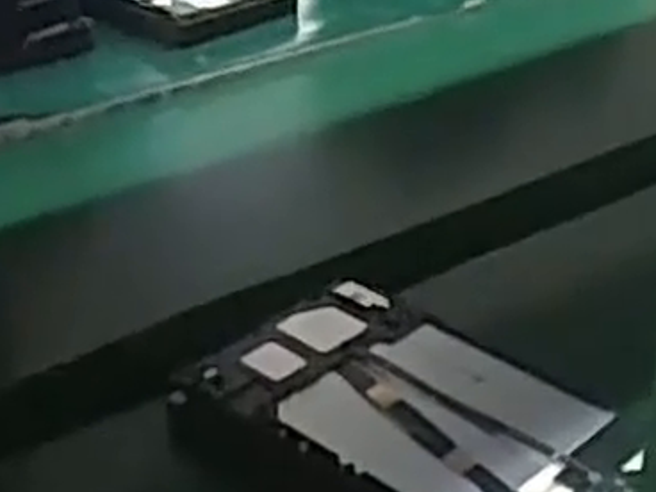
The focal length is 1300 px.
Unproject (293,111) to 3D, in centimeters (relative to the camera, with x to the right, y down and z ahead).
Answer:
(-3.3, -12.8, 124.2)

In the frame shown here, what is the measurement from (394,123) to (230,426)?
3.093 ft

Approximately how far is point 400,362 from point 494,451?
8.8 cm

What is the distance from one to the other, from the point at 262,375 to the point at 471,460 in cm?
12.7

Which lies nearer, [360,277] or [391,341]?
[391,341]

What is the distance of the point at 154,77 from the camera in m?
1.172

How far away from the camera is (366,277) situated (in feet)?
2.694

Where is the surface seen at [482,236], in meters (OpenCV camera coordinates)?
(0.098, -0.006, 0.830)

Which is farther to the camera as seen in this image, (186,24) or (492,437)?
(186,24)

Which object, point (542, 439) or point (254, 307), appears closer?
point (542, 439)

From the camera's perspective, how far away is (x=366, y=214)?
62.57 inches

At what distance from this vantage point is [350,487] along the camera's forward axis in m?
0.645

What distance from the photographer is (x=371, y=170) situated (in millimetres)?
1578

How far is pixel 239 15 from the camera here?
1.236 meters

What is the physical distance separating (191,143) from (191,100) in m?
0.043

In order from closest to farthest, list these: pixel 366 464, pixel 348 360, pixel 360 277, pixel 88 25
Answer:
pixel 366 464 < pixel 348 360 < pixel 360 277 < pixel 88 25

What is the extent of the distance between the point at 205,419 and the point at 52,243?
543mm

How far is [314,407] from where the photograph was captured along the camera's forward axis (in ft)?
2.242

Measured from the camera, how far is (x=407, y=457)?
0.653 metres

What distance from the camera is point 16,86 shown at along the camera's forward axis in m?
1.066

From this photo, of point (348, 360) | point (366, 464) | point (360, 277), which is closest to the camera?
point (366, 464)

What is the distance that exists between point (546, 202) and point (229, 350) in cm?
23.0

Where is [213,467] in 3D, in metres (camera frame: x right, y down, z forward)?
(-0.062, 0.120, 0.695)
